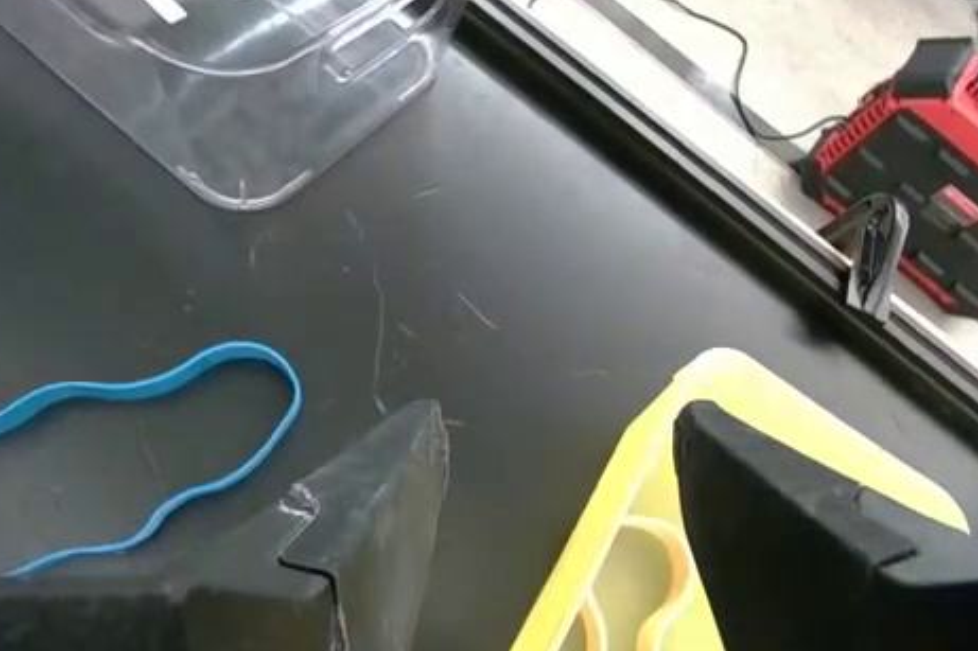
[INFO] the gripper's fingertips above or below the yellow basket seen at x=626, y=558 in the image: above
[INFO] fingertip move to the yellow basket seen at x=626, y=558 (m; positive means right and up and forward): [0.039, -0.135, 0.135]
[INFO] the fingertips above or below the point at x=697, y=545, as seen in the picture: above
